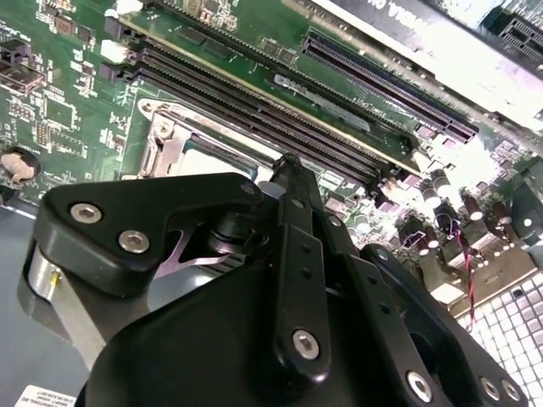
**Question:** Which lies at a shorter distance from the camera: the spot at 336,167 or the spot at 353,38?
[a] the spot at 353,38
[b] the spot at 336,167
**Answer:** a

**Question:** What's the as-the-crow-flies distance from the spot at 161,244 to the spot at 153,325?
**Answer:** 0.8 inches

**Question:** Is the spot at 461,355 at a shallower depth than the spot at 153,325?
[a] Yes
[b] No
**Answer:** b

**Question:** What's the spatial distance between the spot at 106,169 and the spot at 336,167?
[a] 5.5 inches
[b] 12.0 inches
**Answer:** a

**Question:** Estimate the distance from the camera to the spot at 161,244.
[a] 6.4 inches
[b] 3.0 inches
**Answer:** b

**Question:** Check which of the spot at 378,312 and the spot at 106,169 is farther from the camera.
[a] the spot at 106,169
[b] the spot at 378,312
**Answer:** a

**Question:** Distance of the spot at 353,38 relative to the spot at 461,355?
[a] 15.3 inches
[b] 1.5 inches
[c] 3.3 inches
[d] 7.1 inches
**Answer:** c

